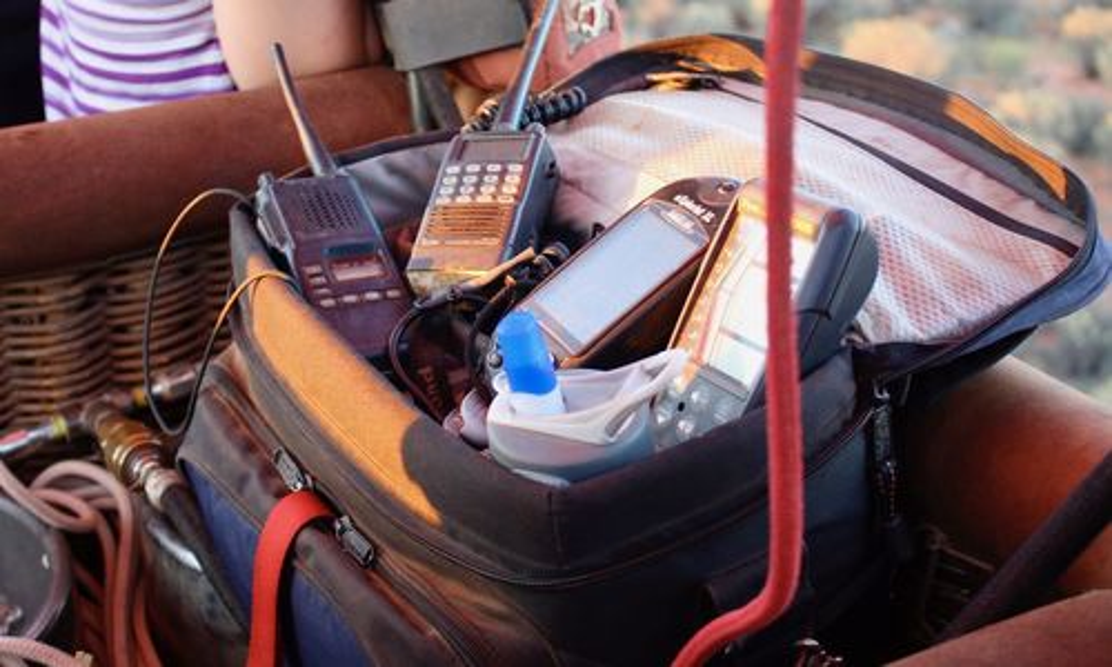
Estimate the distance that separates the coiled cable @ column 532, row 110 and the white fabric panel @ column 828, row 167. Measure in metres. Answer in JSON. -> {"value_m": 0.313}
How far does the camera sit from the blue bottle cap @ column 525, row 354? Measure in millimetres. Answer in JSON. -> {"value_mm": 1213}
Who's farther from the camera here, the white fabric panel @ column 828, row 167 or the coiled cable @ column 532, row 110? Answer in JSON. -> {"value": "coiled cable"}
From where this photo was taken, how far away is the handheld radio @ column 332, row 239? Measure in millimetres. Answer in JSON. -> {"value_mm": 1502}
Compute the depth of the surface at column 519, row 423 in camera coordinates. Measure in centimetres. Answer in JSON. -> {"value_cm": 120.9}
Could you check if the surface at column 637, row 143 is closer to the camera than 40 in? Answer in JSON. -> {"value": false}
